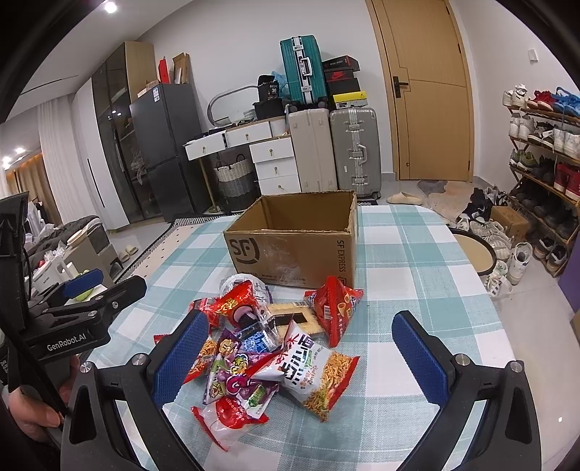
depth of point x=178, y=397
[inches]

8.3 inches

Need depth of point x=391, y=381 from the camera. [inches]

7.9 inches

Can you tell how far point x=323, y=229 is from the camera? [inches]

17.9 inches

